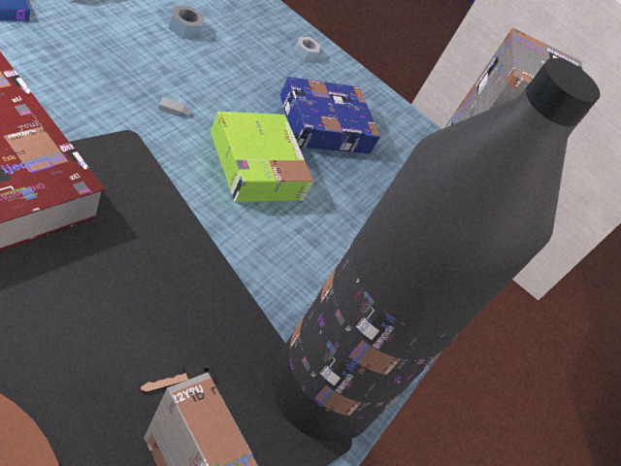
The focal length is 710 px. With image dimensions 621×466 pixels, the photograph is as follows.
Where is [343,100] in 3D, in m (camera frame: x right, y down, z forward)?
(0.034, -0.139, 0.741)

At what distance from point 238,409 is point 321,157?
11.61 inches

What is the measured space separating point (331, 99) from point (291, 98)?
1.68 inches

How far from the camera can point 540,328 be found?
189.0cm

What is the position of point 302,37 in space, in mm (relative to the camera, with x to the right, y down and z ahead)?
(-9, -224, 811)

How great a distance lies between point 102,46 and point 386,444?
1080 mm

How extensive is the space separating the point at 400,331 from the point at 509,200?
10.9 cm

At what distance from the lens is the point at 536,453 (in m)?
1.622

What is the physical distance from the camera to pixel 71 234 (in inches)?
21.60

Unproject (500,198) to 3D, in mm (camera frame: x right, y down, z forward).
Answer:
(92, -17, 341)

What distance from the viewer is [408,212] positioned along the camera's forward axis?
14.49 inches

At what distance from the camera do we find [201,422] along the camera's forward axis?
1.353ft

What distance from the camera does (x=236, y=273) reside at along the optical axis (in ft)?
1.910

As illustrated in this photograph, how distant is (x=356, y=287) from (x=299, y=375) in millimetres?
102

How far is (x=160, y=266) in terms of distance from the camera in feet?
1.836

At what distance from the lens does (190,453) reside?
1.355 ft

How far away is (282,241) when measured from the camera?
0.624 m
